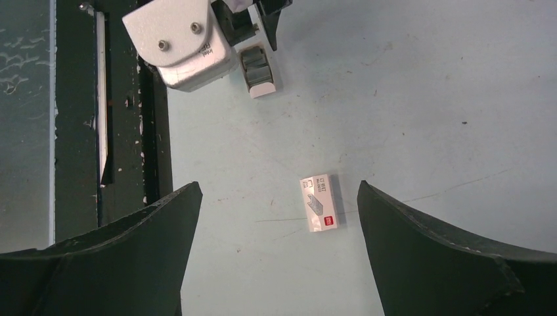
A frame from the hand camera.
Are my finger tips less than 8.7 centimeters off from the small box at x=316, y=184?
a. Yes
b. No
b
